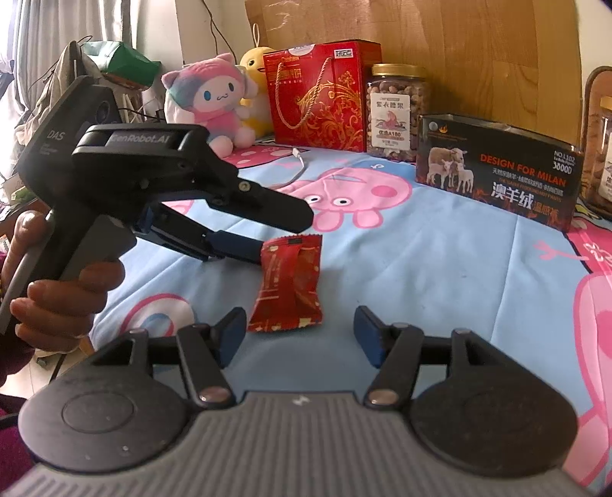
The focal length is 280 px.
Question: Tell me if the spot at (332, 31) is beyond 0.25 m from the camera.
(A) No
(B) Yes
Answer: (B) Yes

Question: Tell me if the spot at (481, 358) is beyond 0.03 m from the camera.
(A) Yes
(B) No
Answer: (A) Yes

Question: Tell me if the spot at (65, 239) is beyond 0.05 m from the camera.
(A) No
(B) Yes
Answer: (B) Yes

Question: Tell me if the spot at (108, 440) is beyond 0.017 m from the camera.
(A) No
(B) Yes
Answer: (B) Yes

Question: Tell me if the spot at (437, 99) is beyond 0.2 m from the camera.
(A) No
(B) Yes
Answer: (B) Yes

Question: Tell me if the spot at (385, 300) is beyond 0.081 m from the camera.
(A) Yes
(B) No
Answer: (A) Yes

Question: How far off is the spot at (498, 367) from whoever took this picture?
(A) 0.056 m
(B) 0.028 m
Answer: (A) 0.056 m

